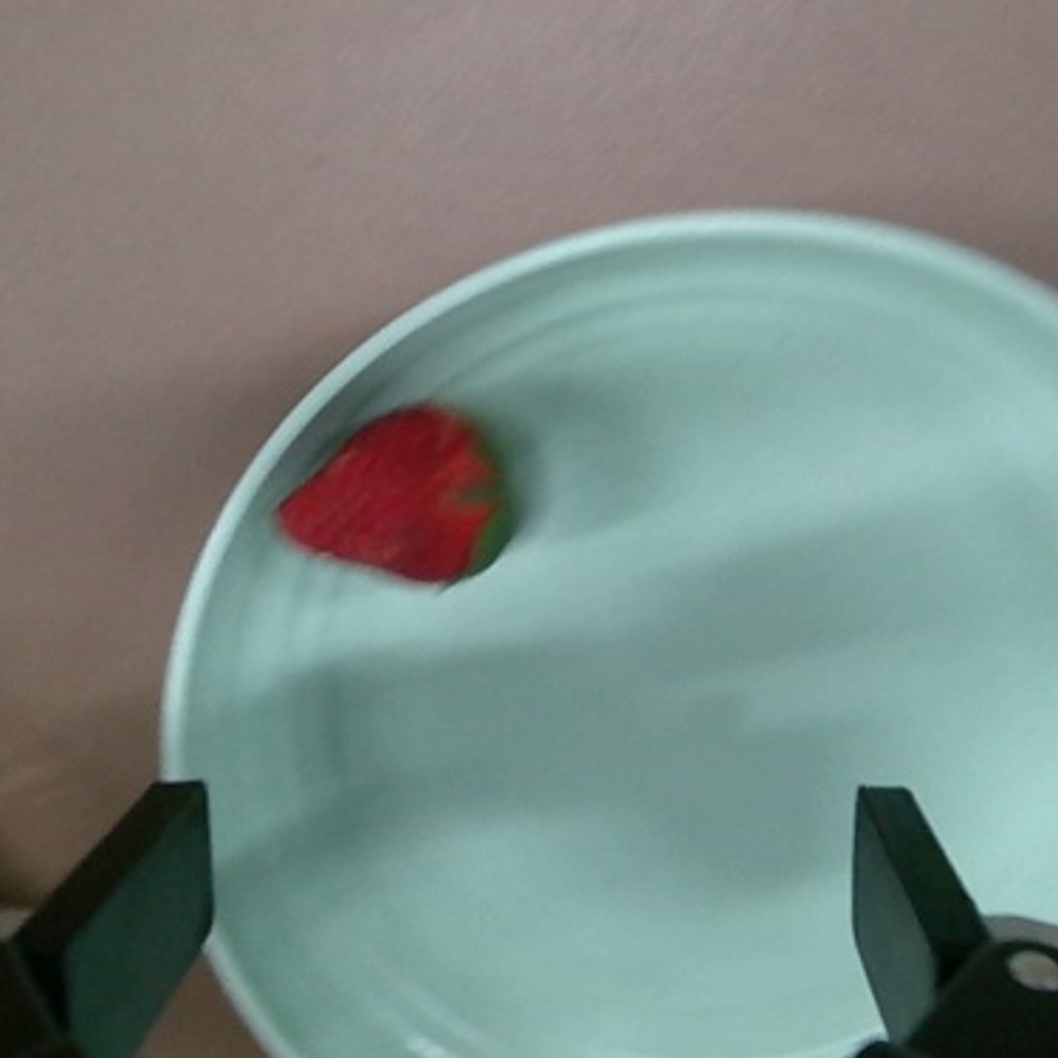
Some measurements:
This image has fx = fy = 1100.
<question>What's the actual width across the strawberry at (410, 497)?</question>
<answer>From the image, the width of the strawberry at (410, 497) is estimated at 0.033 m.</answer>
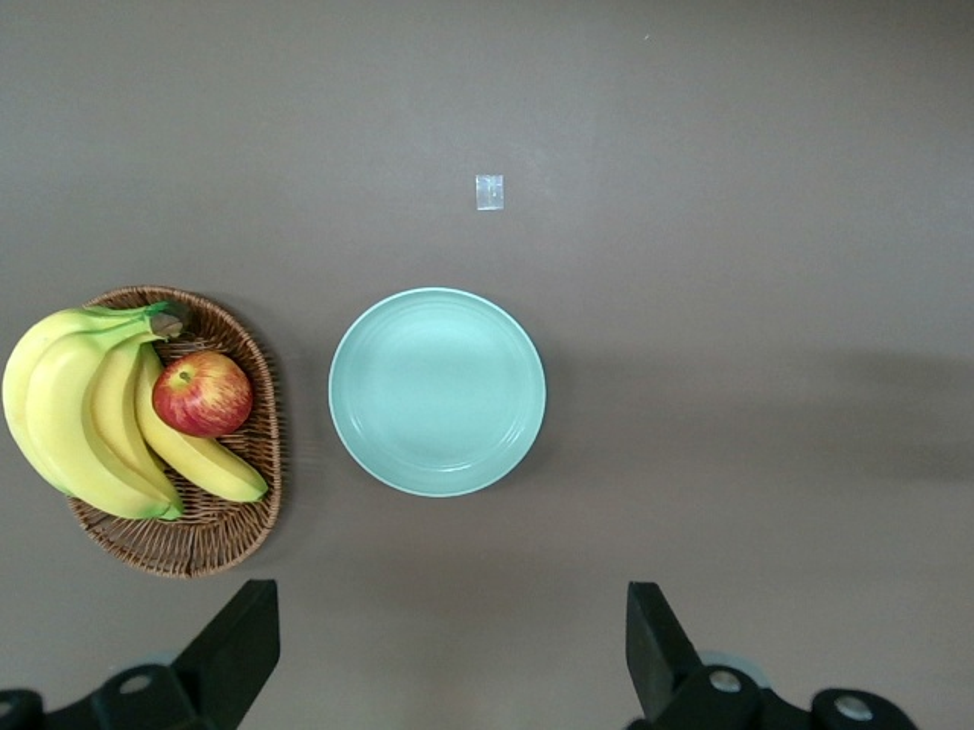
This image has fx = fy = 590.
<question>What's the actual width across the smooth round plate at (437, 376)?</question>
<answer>From the image, the width of the smooth round plate at (437, 376) is estimated at 0.198 m.</answer>
